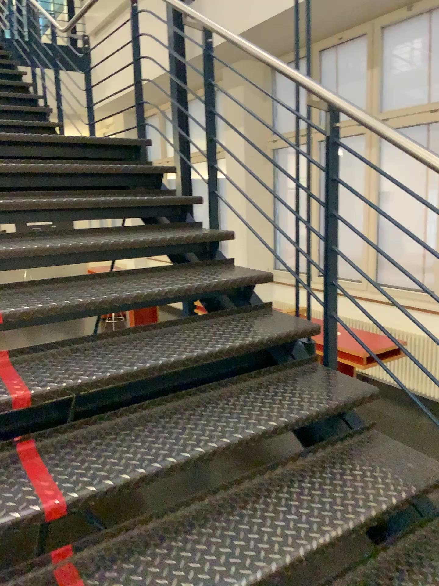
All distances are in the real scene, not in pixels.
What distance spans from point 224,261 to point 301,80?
93cm

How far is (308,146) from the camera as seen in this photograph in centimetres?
201

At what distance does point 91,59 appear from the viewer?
3.90m

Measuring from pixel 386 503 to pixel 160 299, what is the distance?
1057mm

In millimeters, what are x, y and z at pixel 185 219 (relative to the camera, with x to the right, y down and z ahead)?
(-172, -346, 2516)

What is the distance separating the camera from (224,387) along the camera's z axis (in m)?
1.75

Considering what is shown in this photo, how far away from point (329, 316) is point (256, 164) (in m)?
0.81

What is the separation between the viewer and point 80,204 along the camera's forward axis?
224cm

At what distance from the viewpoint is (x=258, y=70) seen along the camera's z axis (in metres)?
2.16

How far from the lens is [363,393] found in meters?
1.75

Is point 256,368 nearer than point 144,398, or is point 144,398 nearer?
point 144,398

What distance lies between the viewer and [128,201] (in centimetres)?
236

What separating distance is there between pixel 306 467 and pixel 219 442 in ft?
1.14

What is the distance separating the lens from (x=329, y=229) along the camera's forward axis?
6.30ft

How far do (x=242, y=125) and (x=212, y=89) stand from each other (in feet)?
1.11

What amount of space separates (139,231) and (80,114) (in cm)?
231

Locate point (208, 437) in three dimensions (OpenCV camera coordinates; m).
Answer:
(-0.03, 0.43, 1.40)

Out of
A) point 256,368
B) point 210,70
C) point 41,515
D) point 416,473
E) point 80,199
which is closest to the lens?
point 41,515

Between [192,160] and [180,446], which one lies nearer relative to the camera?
[180,446]

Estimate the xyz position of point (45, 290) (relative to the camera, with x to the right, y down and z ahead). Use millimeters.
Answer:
(-622, 15, 1749)

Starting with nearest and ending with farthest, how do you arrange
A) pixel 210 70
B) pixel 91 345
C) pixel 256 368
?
1. pixel 91 345
2. pixel 256 368
3. pixel 210 70

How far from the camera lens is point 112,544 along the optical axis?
1.20 m

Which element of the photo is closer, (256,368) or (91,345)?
(91,345)
